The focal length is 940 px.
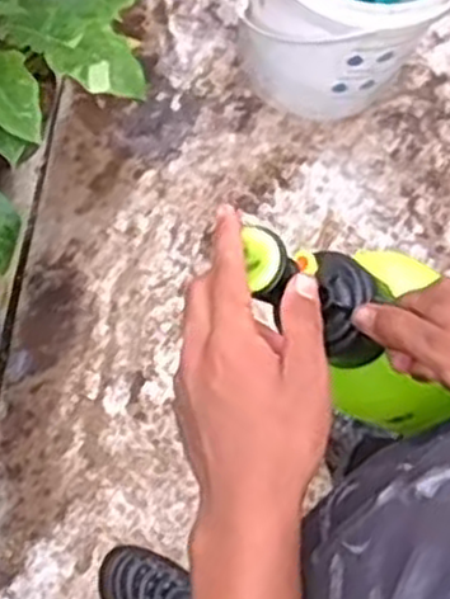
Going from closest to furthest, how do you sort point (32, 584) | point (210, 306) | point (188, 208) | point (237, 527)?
point (237, 527) < point (210, 306) < point (32, 584) < point (188, 208)

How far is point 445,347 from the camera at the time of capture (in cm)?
57.0

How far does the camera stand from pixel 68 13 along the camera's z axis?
101.9 centimetres

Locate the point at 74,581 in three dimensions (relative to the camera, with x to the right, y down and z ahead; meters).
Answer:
(-0.221, 0.413, 1.379)

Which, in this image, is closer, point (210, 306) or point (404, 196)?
point (210, 306)

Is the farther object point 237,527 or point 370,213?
point 370,213

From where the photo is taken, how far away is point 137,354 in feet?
4.788

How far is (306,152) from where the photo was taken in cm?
160.2

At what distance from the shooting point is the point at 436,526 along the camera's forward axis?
430mm

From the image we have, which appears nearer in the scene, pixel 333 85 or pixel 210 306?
pixel 210 306

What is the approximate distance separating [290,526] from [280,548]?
0.012 meters

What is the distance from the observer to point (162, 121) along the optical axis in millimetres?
1586

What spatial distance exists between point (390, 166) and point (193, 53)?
1.276ft

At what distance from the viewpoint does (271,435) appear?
0.473 metres

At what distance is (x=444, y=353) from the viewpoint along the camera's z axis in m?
0.571

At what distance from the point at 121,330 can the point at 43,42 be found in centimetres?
56.6

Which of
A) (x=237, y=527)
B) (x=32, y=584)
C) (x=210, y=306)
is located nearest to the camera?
(x=237, y=527)

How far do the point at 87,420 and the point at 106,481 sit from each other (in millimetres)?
96

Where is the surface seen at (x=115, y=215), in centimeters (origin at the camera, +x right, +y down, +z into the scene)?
(-18.0, -13.8, 151.9)

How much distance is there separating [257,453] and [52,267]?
3.527ft

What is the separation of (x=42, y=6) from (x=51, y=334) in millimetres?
582

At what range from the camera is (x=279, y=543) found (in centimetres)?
45.8

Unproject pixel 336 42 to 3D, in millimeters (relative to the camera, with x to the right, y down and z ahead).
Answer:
(157, -365, 1337)
